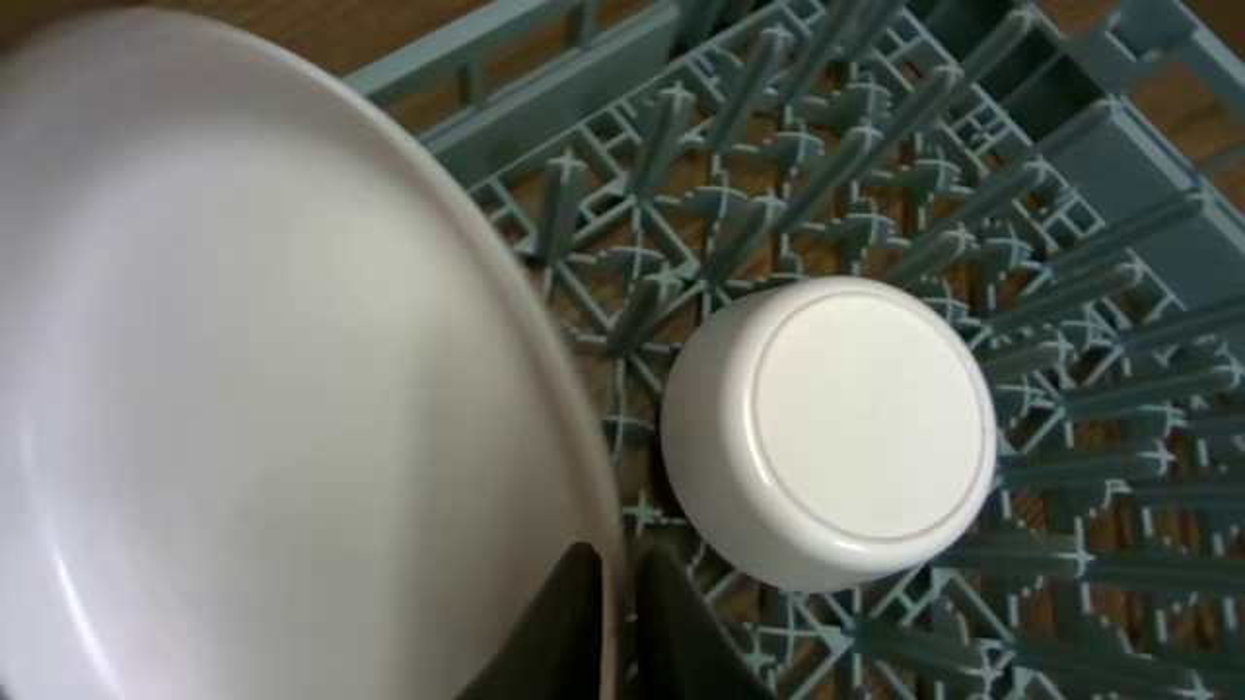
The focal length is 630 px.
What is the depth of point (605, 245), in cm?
29.8
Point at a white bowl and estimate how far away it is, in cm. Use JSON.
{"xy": [827, 411], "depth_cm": 20.4}
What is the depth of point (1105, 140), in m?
0.31
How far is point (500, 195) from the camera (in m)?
0.29
